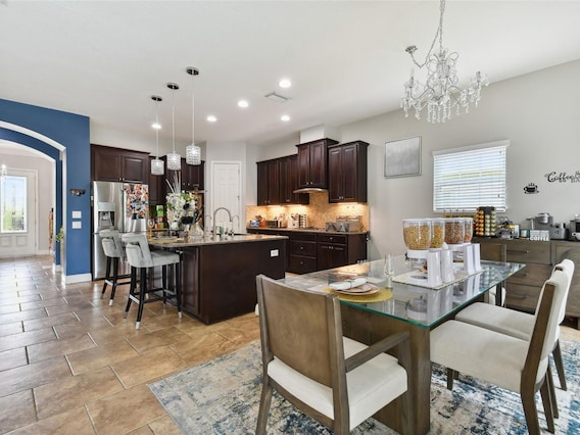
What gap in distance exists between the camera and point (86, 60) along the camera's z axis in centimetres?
322

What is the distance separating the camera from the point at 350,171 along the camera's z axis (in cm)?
510

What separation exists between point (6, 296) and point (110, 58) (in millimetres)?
3759

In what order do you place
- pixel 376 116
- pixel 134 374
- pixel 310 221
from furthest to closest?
pixel 310 221, pixel 376 116, pixel 134 374

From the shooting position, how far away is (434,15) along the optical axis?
8.00 ft

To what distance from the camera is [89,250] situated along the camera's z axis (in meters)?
5.26

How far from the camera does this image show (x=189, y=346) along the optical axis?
2.63 meters

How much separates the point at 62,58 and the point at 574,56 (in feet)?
18.7

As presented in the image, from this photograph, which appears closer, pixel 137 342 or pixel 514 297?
pixel 137 342

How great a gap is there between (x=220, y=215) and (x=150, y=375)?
5.06 metres

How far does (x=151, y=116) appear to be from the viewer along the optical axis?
202 inches

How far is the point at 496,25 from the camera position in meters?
2.57

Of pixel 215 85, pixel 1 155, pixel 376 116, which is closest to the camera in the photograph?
pixel 215 85

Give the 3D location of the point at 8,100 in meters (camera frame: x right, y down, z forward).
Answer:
(-4.31, -1.79, 4.38)

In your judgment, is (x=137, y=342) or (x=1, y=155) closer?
(x=137, y=342)

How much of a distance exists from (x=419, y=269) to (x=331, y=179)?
3.48m

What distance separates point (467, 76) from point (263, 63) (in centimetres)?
253

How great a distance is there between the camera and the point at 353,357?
1.09 meters

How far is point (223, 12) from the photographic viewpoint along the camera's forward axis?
2.45m

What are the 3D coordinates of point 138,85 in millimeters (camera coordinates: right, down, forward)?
(-2044, -1783, 3836)

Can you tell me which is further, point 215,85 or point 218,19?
point 215,85

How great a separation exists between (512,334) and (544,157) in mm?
2841

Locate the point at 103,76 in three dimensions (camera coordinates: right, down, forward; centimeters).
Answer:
(-234, -178, 359)
